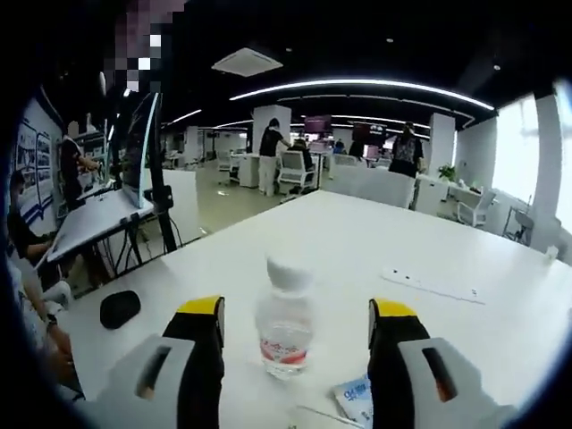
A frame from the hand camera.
(1) Tell me if the spot at pixel x=272, y=165 is farther away than the white table @ x=375, y=241.
Solution: yes
(2) which of the spot at pixel x=313, y=159 and the spot at pixel x=239, y=282 does the camera see from farther away
Solution: spot at pixel x=313, y=159
(3) Taking depth into account, what's the distance between the white table @ x=375, y=241 and the spot at pixel x=272, y=162? Give it in m. Leave out the unit.
Solution: 3.13
